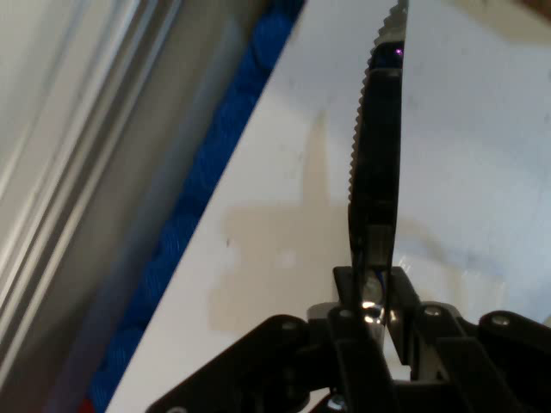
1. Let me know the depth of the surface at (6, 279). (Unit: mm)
Roughly 439 millimeters from the viewpoint.
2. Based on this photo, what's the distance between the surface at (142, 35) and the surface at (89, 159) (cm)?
About 11.1 centimeters apart.
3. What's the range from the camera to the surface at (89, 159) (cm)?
43.8 centimeters.
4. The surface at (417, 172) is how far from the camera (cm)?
33.5 centimeters.
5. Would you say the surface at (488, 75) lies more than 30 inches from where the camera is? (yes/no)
no
